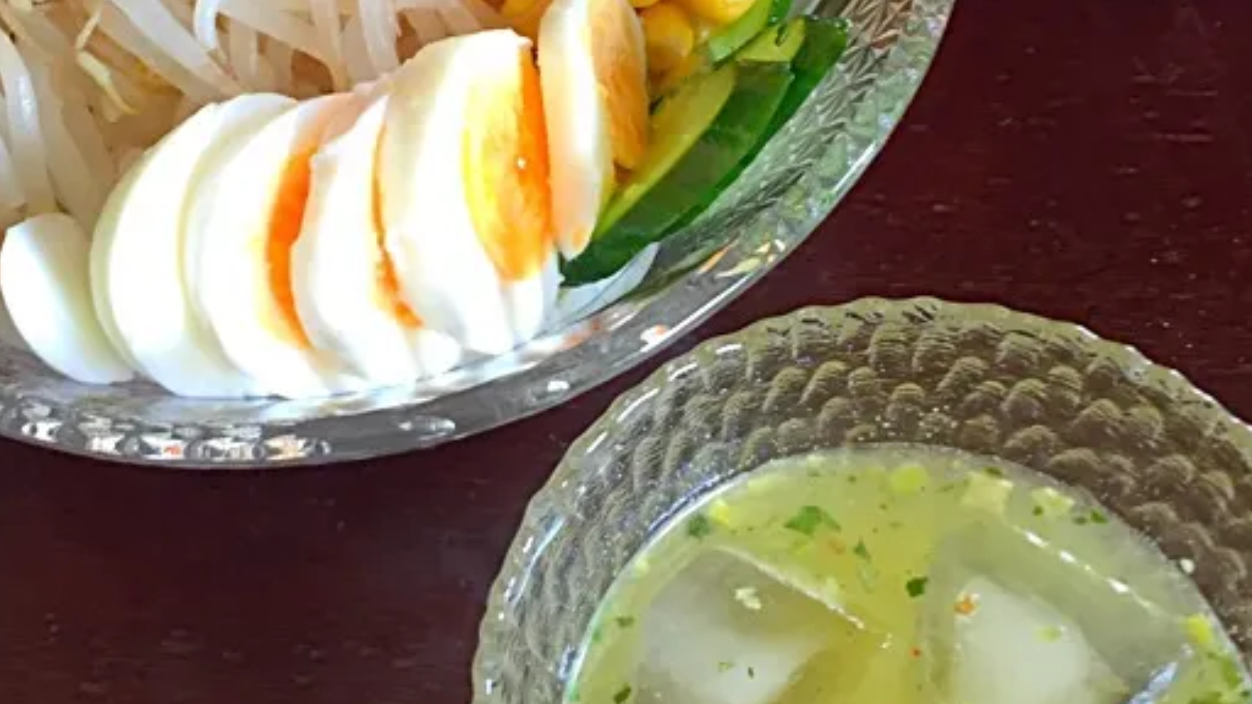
<question>Next: overall length of the boiled egg slice at [470, 189].</question>
<answer>39 mm</answer>
